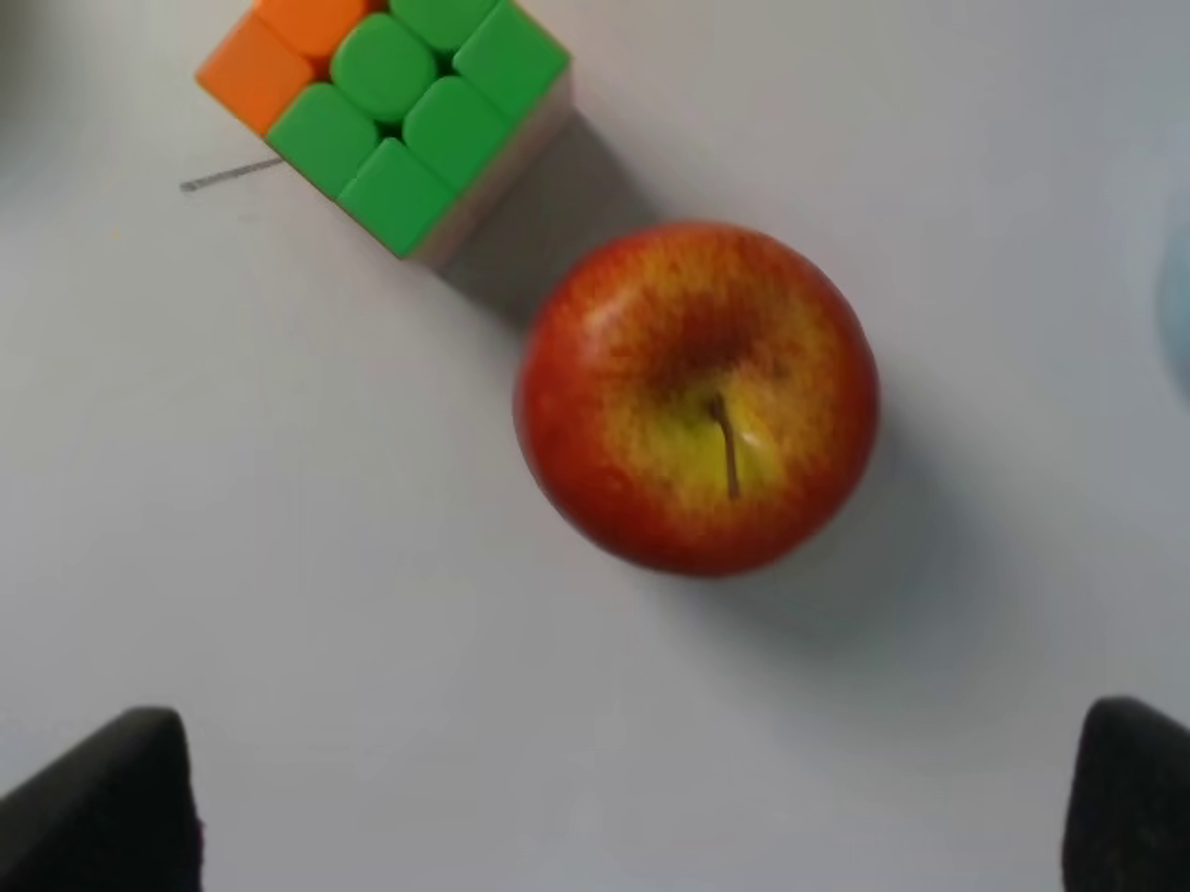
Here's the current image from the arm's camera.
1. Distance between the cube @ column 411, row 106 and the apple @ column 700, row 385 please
8.0cm
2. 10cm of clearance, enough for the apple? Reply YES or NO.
YES
